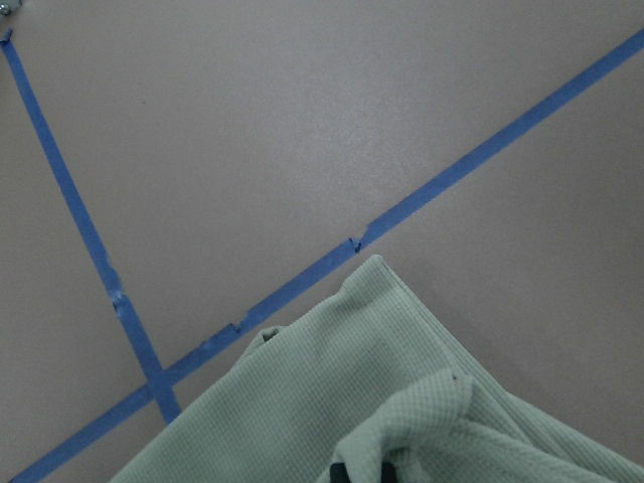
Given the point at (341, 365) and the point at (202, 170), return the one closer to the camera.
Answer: The point at (341, 365)
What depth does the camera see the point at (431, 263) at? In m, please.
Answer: 0.237 m
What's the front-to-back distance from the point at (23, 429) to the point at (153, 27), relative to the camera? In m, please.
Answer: 0.120 m
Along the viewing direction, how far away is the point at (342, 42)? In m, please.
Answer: 0.316 m
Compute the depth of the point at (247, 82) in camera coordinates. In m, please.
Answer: 0.320 m
